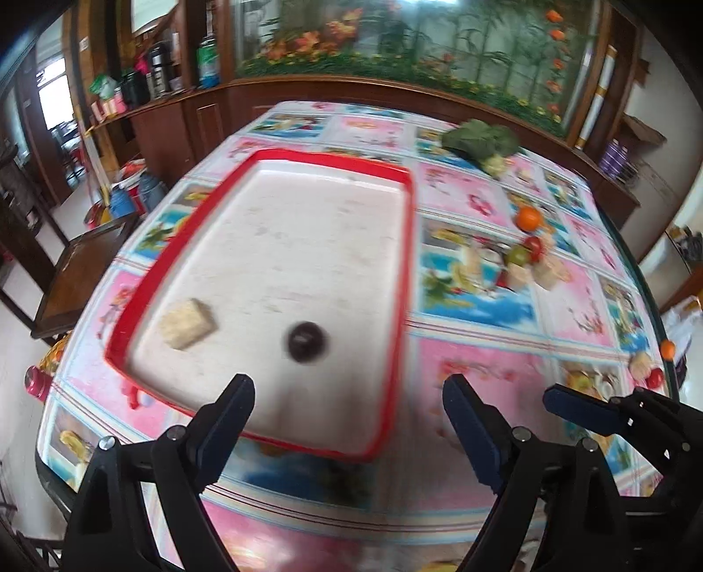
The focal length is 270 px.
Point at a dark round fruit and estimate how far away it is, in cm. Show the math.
Location: (306, 341)
Edges: (287, 351), (325, 332)
Apparent span = √((325 - 287)² + (351 - 332)²) = 42 px
Actual span ≈ 2.6 cm
Depth = focal length × actual span / apparent span = 270 × 2.6 / 42 = 16.7 cm
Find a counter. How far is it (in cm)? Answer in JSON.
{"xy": [483, 352], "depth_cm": 19.2}
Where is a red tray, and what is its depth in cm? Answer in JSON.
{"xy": [407, 247], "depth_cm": 21.3}
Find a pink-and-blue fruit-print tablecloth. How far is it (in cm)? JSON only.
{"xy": [479, 198], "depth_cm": 31.8}
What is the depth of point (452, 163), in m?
0.373
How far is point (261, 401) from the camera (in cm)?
15.7
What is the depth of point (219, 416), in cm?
7.9
